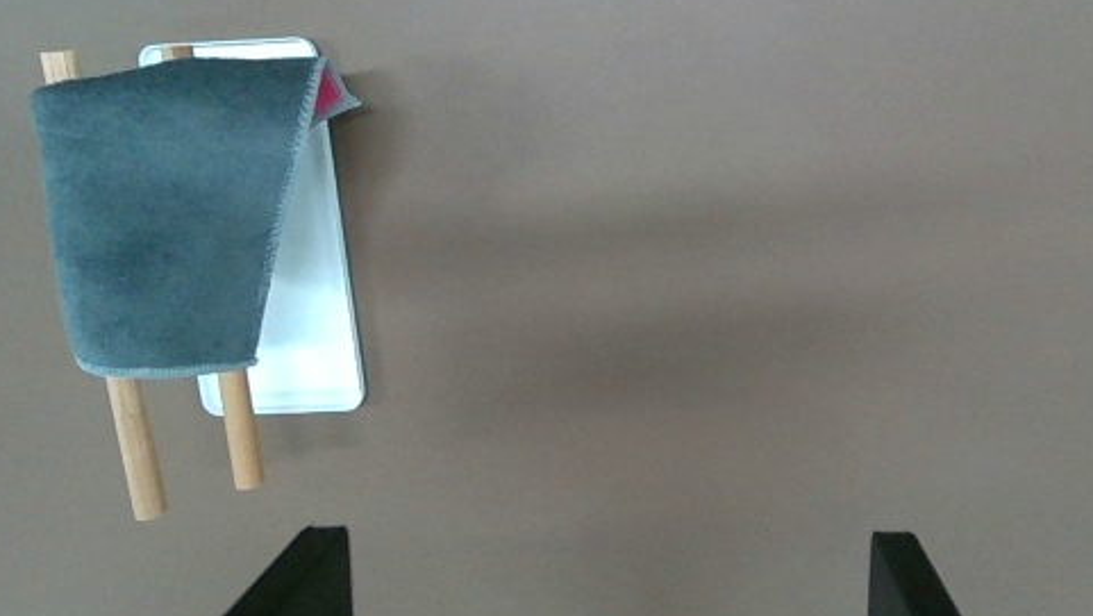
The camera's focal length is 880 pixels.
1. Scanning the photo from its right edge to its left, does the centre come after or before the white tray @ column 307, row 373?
Before.
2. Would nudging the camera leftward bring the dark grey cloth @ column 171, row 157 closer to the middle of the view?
Yes.
